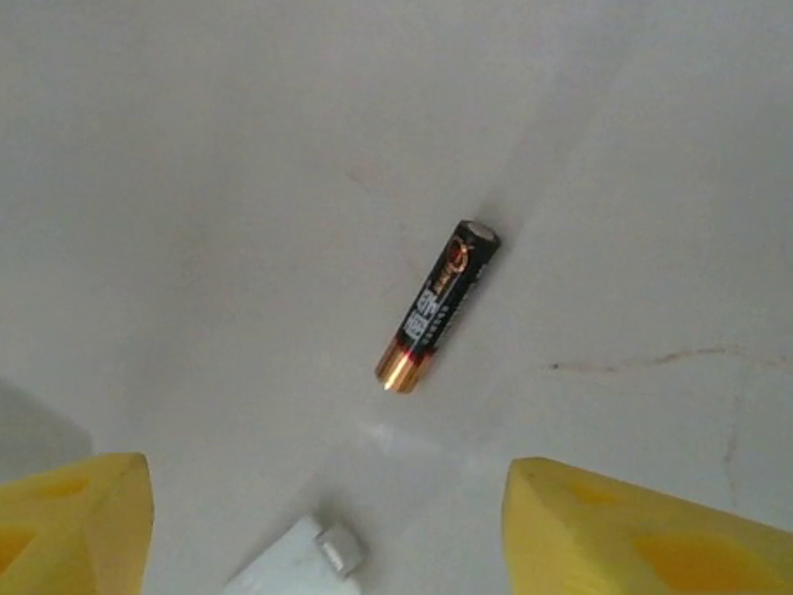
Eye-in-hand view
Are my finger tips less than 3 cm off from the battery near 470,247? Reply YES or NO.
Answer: NO
